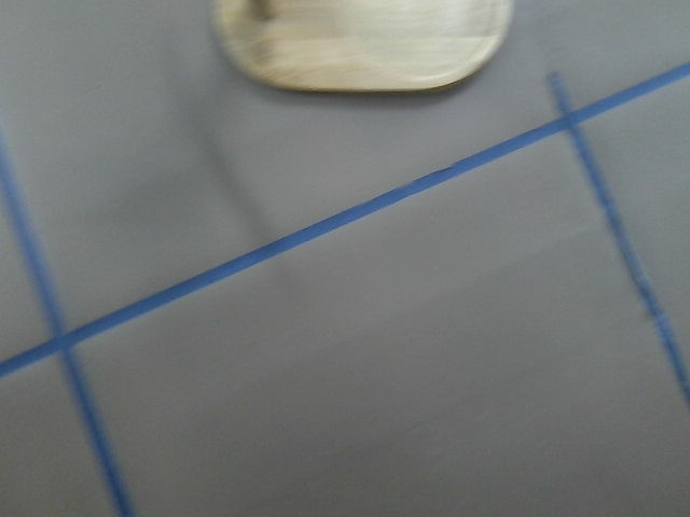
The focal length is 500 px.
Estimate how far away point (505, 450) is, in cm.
35.8
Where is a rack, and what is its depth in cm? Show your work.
Location: (367, 44)
Opposite edges: (222, 45), (499, 45)
Size in pixels = 499 - 222 = 277 px
Actual size: about 21.0 cm
Distance = focal length * actual size / size in pixels = 500 * 21.0 / 277 = 37.9 cm
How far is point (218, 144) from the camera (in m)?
0.37
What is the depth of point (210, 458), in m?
0.35
